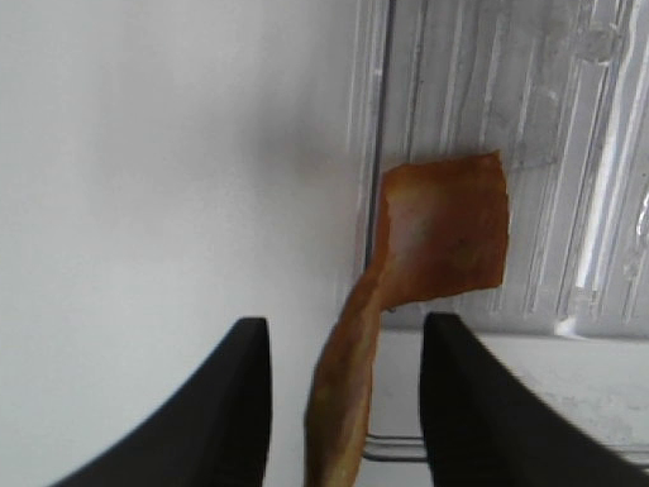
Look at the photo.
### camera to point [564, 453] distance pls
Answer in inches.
2.9 in

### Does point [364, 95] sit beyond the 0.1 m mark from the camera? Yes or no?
yes

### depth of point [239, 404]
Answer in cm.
10.9 cm

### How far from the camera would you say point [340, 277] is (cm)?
19.6 cm

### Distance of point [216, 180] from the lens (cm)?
18.2 cm

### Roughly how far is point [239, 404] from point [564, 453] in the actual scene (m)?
0.055 m

